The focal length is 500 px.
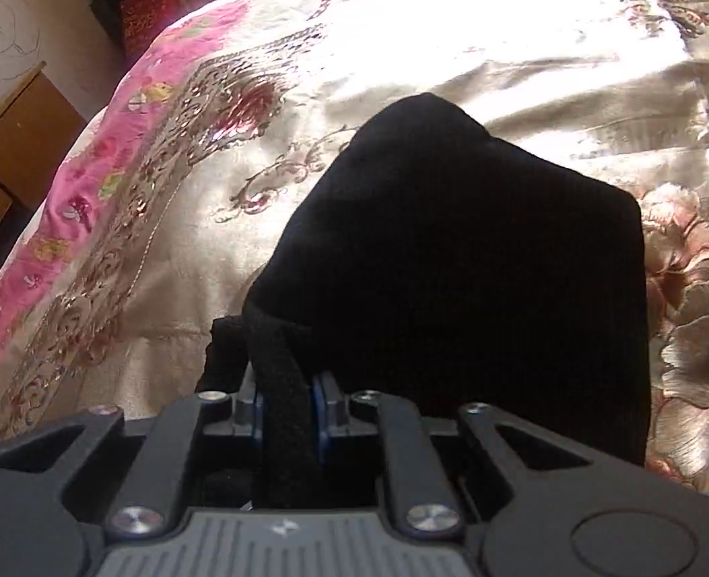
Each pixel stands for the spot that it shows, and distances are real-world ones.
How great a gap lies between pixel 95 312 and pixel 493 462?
482mm

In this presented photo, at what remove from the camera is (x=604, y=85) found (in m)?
0.34

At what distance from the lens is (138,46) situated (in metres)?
1.64

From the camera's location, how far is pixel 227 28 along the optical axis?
32.58 inches

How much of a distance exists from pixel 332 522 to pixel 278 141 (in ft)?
1.46

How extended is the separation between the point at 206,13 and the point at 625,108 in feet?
3.11

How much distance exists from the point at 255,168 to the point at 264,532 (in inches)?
16.77

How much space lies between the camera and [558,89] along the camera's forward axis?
0.35 m

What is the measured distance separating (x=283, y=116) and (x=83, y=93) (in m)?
1.69

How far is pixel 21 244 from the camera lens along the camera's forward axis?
2.118ft

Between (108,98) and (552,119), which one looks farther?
(108,98)

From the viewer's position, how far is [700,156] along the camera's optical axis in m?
0.27

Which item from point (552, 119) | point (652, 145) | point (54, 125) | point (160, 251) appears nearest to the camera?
point (652, 145)

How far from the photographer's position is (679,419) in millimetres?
212

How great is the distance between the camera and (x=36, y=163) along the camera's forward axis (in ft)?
3.40

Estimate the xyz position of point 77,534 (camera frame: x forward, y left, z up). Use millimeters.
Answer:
(48, 32, -30)

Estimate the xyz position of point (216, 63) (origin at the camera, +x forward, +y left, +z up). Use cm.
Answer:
(70.1, 20.8, 34.9)

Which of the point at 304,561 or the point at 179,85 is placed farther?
the point at 179,85

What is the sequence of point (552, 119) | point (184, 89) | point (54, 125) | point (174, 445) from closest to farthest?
point (174, 445) < point (552, 119) < point (184, 89) < point (54, 125)

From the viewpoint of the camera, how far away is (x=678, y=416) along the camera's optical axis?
0.698 feet

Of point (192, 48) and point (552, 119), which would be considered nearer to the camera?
point (552, 119)

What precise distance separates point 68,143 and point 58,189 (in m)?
0.58

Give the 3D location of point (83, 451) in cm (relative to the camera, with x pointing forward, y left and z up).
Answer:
(6.7, 4.1, -2.6)
